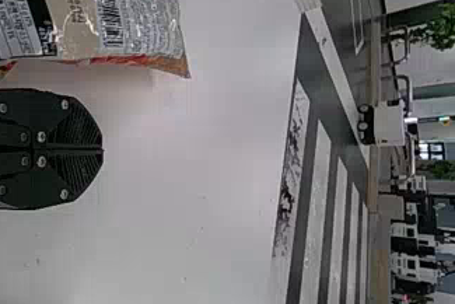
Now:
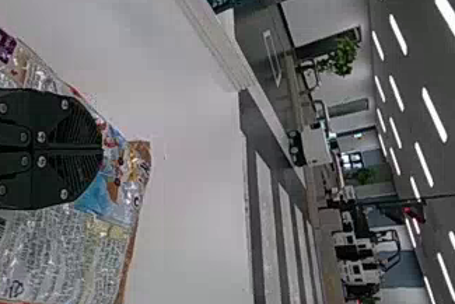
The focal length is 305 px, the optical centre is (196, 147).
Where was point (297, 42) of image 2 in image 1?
[390, 6]
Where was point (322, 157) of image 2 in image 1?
[395, 138]
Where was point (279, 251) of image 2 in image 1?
[326, 224]
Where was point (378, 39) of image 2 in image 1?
out of view
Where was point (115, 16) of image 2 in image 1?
out of view
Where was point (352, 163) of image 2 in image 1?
[430, 153]
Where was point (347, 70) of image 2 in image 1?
[448, 43]
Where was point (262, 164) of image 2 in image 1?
[323, 134]
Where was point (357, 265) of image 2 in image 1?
[413, 260]
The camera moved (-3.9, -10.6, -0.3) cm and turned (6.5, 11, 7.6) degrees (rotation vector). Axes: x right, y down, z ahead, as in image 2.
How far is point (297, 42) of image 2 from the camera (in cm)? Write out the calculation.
Match in image 1: (390, 6)
Lens distortion: small
With the camera's turn undone = (390, 6) rotated by (-6.5, -11, -7.6) degrees = (295, 39)
Disparity in y = 39 - 42 = -3 px, too small to triangulate
Depth by eye ~ 1019.5 cm
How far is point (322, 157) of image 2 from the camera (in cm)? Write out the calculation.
Match in image 1: (395, 138)
Lens distortion: small
With the camera's turn undone = (395, 138) rotated by (-6.5, -11, -7.6) degrees = (320, 152)
Disparity in y = 152 - 157 = -5 px, too small to triangulate
Depth by eye ~ 554.1 cm
